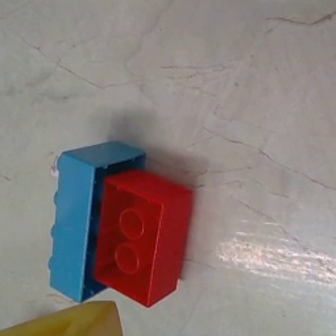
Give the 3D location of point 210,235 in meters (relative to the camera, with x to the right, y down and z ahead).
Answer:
(0.018, 0.028, 0.224)

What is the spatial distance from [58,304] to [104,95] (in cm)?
12.1

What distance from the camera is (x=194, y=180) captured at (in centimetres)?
22.3

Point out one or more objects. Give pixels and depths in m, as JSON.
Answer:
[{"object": "red brick", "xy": [142, 237], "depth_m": 0.217}, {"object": "blue brick", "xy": [80, 212], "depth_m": 0.222}]

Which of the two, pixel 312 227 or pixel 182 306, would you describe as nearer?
pixel 312 227

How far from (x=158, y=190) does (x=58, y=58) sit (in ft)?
0.294

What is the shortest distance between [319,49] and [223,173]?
0.065 metres

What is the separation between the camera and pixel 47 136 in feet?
0.899

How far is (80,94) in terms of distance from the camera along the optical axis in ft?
0.833

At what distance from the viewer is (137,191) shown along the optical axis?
0.213 m

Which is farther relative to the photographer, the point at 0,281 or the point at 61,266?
the point at 0,281

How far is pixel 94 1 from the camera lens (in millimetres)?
238

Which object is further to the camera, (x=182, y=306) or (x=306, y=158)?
(x=182, y=306)

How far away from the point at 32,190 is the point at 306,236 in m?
0.155

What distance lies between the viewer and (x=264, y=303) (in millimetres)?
214

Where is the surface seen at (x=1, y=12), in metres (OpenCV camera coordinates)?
(-0.084, -0.080, 0.277)

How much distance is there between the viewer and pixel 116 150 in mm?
232

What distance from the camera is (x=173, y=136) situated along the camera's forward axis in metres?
0.225
